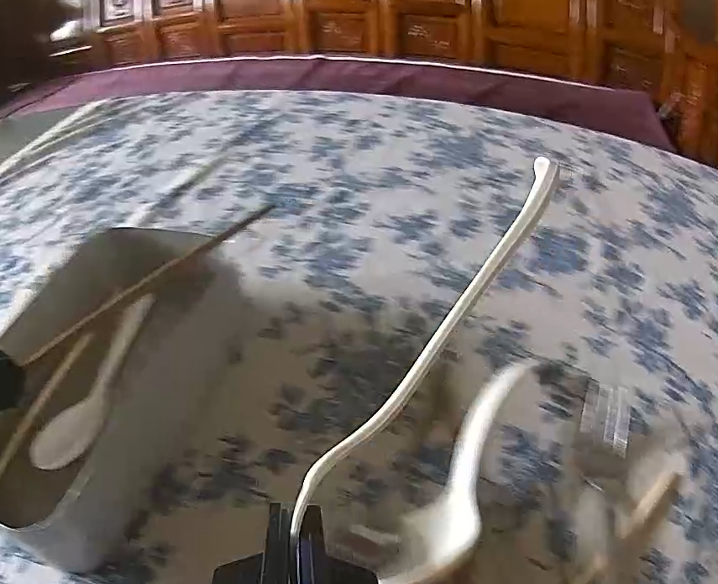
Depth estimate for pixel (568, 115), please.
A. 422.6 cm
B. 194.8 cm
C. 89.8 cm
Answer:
C
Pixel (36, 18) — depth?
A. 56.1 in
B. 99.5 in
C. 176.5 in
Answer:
A
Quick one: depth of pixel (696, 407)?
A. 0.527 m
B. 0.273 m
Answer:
B
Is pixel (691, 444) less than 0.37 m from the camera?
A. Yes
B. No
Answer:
A
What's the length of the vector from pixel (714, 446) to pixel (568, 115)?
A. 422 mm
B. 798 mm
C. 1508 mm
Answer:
B
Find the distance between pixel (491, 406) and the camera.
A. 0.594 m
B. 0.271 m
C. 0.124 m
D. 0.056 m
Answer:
B
